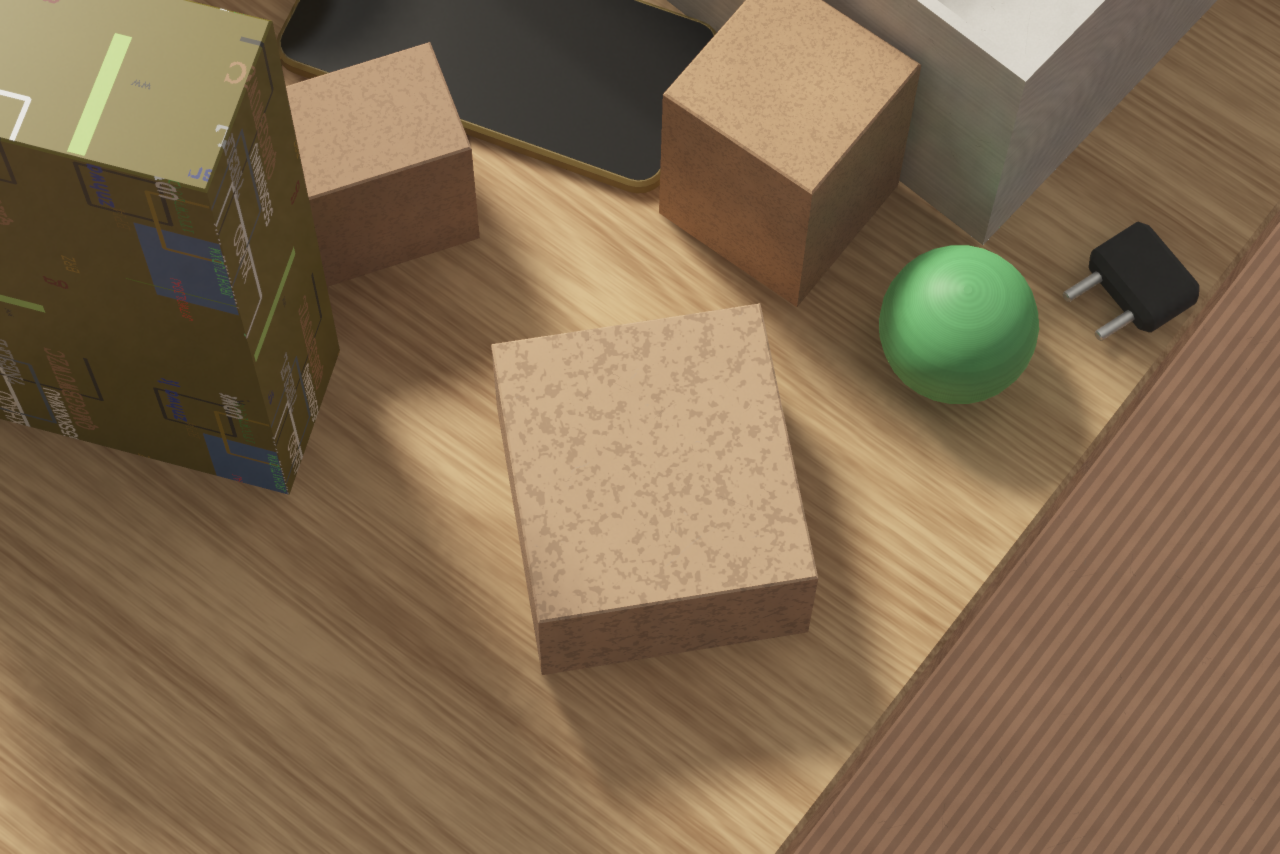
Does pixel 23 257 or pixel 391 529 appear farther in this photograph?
pixel 391 529

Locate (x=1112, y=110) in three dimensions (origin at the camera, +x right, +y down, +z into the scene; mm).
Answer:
(180, -120, 1092)

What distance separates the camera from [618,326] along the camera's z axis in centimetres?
99.3

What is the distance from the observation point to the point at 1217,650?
6.370 feet

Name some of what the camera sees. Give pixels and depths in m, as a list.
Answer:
- plug (1138,280): 1.048 m

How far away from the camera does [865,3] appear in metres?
0.998

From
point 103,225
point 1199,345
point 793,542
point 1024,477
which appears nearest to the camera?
point 103,225

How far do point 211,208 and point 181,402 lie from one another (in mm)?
160

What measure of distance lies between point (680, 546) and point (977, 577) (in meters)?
0.120

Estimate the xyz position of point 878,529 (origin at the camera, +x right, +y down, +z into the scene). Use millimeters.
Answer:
(85, 36, 1023)

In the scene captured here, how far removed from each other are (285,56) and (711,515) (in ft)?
0.864

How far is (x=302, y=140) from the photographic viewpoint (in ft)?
3.296

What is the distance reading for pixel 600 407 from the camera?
0.981 metres

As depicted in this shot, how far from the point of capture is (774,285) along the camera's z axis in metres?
1.055

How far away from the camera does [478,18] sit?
1.096 m

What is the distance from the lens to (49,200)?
851 mm

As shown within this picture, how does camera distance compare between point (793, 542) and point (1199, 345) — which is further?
point (1199, 345)

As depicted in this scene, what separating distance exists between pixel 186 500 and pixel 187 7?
240 millimetres
